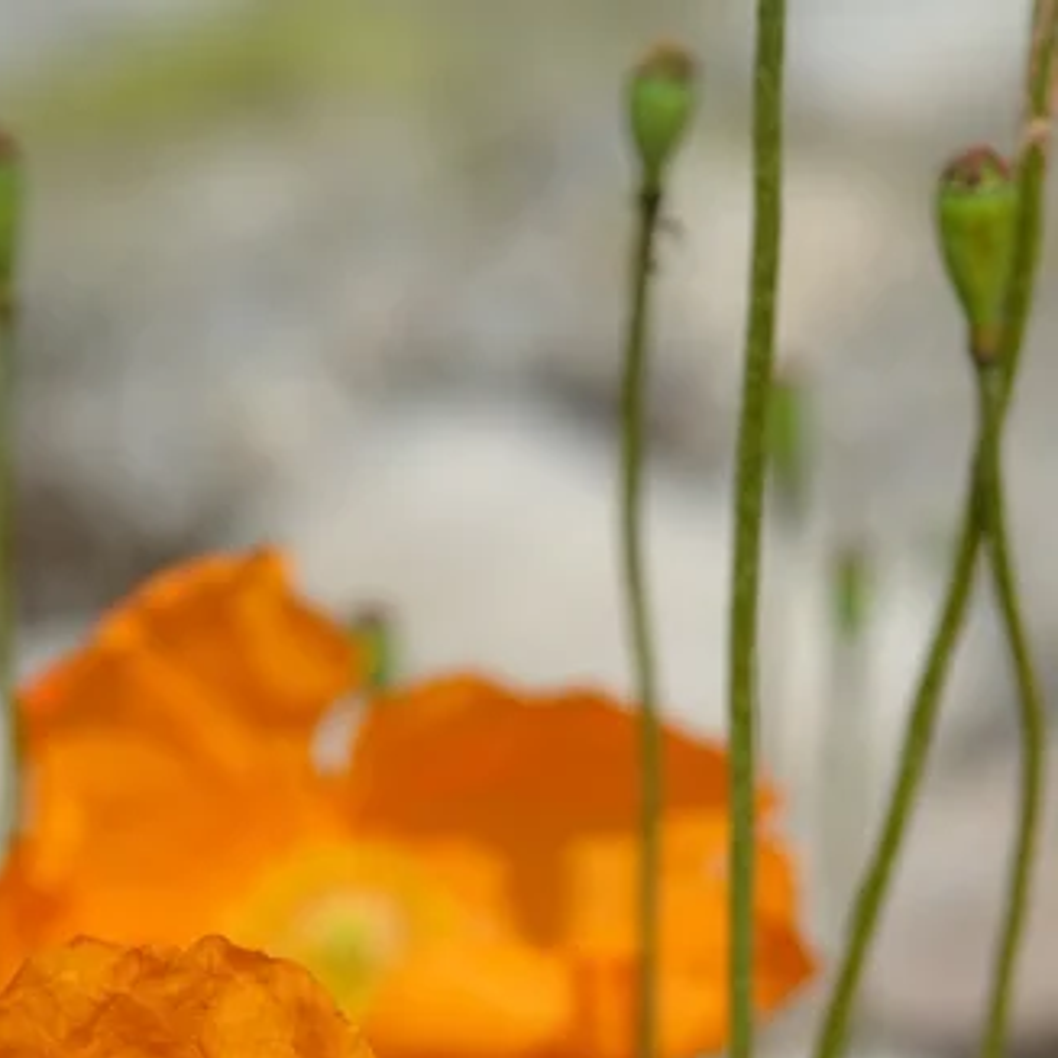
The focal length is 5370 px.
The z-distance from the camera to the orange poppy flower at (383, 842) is 51.8 cm.
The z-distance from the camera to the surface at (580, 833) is 49.8 cm.
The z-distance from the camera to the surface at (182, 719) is 48.7 cm.
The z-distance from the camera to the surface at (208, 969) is 32.6 cm.
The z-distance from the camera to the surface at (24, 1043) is 32.3 cm.
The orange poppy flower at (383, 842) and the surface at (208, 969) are 19.3 cm apart.
